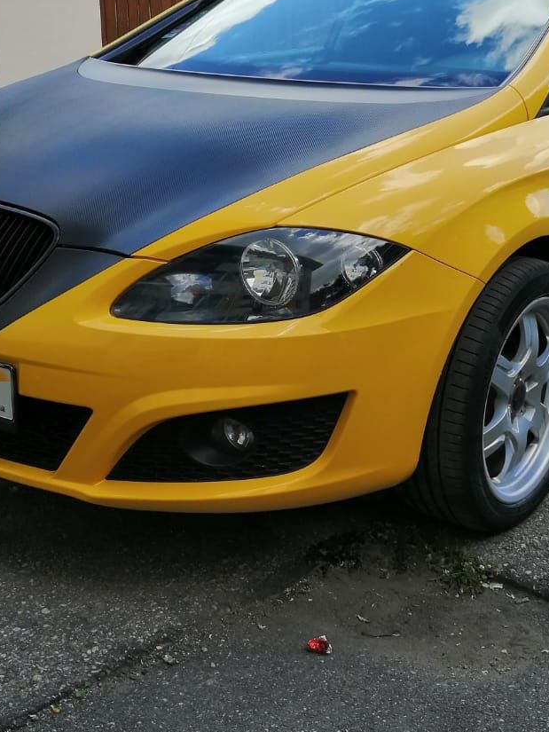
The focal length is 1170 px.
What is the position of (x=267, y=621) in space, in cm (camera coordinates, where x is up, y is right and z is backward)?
(-55, -1, -255)

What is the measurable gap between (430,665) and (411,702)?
0.46ft

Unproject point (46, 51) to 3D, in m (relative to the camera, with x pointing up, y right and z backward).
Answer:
(2.78, -2.01, -10.31)

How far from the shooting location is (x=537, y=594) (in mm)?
2689

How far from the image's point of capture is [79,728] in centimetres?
220

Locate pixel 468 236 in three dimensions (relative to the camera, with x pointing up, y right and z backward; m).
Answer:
(0.29, 0.43, -2.58)

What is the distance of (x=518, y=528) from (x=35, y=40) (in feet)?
27.4

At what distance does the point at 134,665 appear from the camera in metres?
2.40

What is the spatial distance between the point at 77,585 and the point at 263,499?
1.65ft

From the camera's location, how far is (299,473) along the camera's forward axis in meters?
2.51

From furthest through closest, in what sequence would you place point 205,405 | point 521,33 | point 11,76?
1. point 11,76
2. point 521,33
3. point 205,405

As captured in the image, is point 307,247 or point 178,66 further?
point 178,66

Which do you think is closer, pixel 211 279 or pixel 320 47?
pixel 211 279

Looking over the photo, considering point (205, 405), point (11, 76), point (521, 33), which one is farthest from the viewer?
point (11, 76)

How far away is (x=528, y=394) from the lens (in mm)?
3013

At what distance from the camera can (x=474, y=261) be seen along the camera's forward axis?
259cm

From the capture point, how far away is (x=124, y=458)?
2.50m

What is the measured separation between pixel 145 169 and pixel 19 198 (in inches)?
11.2

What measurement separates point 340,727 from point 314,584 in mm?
526

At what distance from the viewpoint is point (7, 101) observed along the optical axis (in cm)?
318

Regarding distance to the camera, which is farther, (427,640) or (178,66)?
(178,66)

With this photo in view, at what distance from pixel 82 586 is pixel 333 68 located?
1.52m

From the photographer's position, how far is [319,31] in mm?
3386
